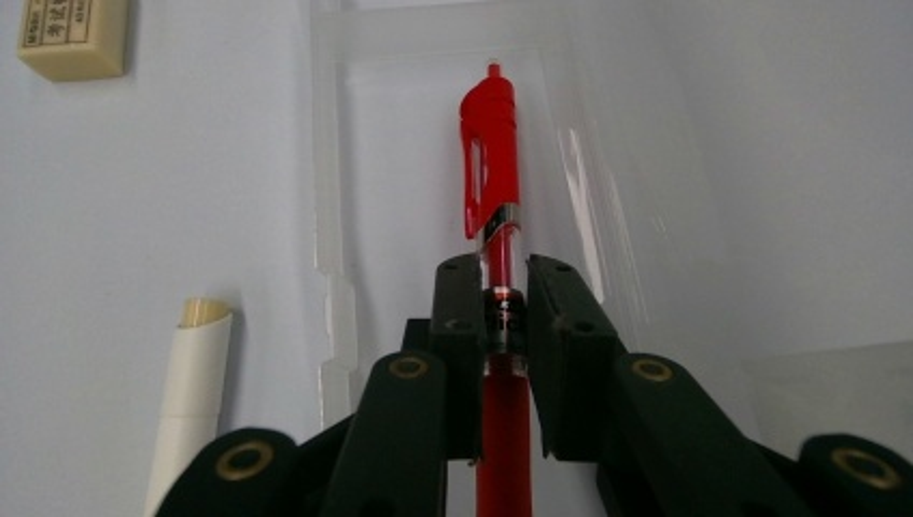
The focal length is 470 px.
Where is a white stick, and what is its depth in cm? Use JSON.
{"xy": [192, 397], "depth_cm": 11.0}
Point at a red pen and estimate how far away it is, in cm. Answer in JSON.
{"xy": [492, 162], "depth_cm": 10.5}
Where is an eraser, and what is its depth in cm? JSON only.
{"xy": [72, 37], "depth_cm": 13.5}
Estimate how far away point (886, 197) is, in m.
0.139
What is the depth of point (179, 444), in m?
0.108
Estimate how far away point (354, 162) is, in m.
0.139
